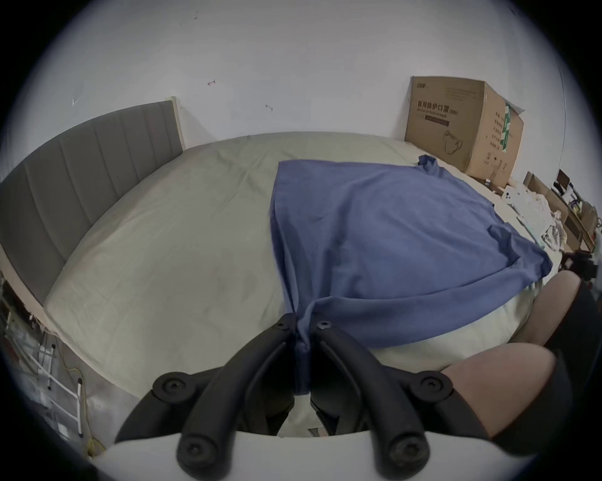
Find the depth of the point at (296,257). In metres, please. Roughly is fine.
0.19 metres
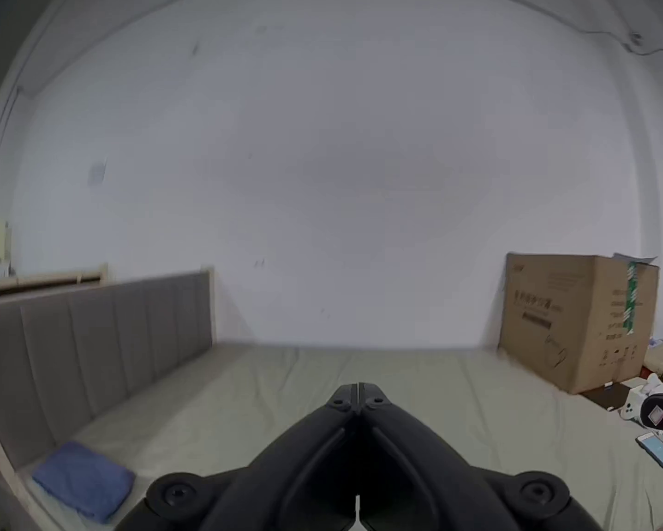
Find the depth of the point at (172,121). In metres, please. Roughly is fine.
1.28 metres
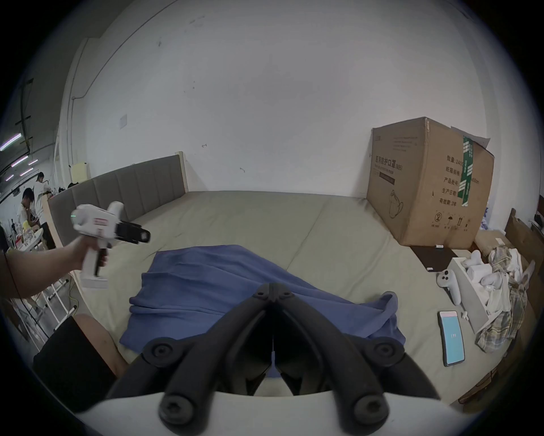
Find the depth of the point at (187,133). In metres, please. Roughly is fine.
1.16 metres
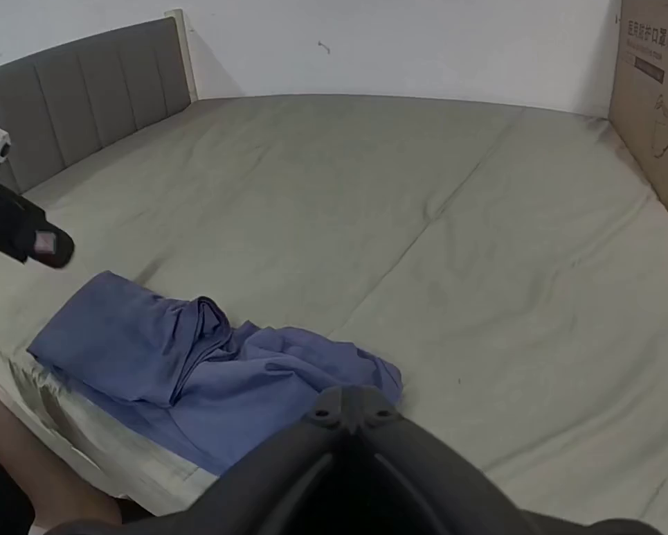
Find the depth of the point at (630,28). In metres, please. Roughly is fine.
0.70 metres
